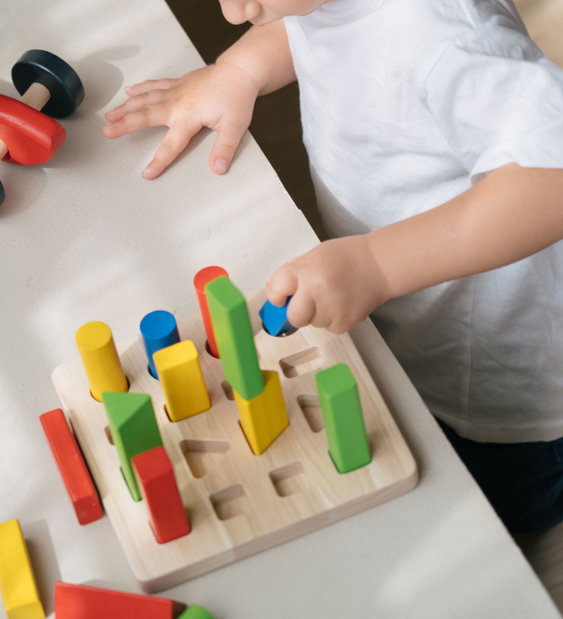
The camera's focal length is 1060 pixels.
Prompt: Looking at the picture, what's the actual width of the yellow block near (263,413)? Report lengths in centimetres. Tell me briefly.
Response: Maybe 3.1 centimeters.

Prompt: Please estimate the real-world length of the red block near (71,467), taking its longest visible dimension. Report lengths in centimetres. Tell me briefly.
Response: Probably 7.2 centimeters.

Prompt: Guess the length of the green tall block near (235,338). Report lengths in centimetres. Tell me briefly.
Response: Around 7.1 centimeters long.

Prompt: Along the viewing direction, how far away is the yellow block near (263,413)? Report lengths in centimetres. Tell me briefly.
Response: Roughly 63.3 centimeters from the viewpoint.

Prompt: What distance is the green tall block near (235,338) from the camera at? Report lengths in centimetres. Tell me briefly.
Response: Roughly 60.0 centimeters from the viewpoint.

